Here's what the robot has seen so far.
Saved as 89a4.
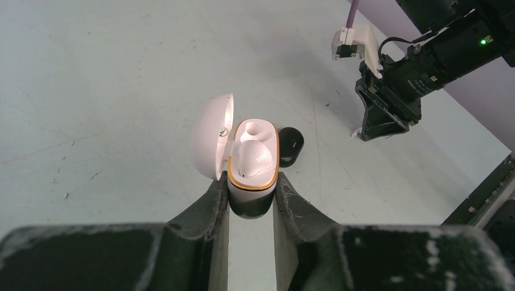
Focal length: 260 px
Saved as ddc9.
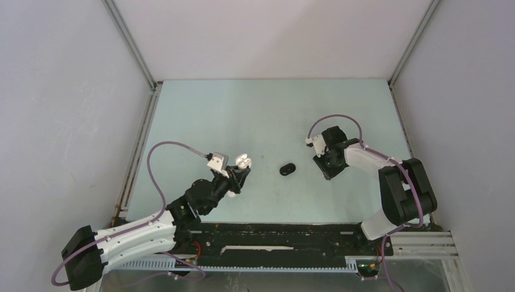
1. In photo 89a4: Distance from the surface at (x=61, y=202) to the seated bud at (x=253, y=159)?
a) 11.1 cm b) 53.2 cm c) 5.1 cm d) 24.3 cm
d
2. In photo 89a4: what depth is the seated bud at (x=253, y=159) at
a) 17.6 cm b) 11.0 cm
b
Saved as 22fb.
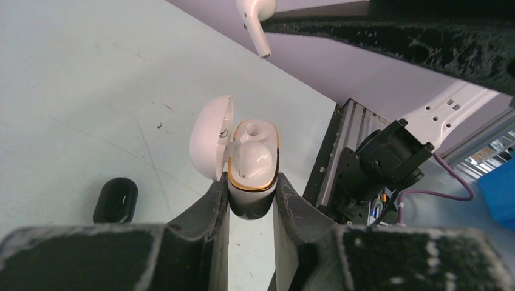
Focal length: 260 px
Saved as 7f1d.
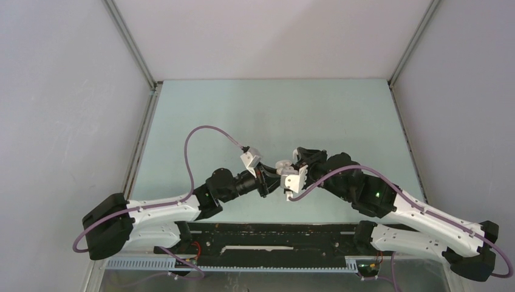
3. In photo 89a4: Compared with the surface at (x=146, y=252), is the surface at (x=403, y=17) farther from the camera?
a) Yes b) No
a
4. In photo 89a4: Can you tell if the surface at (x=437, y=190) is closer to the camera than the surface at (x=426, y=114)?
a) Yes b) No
a
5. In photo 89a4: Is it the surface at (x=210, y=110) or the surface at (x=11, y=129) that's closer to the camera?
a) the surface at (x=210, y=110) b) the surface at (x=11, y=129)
a
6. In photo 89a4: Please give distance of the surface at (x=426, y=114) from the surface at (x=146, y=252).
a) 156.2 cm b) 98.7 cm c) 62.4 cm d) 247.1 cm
c
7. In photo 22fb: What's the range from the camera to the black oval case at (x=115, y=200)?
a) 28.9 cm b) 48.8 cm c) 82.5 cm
a
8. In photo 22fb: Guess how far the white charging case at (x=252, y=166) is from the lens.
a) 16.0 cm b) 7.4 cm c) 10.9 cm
c
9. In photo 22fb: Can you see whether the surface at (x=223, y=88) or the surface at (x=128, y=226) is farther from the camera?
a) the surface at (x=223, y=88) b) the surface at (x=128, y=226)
a
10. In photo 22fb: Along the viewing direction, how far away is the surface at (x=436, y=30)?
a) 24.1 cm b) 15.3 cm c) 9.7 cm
c
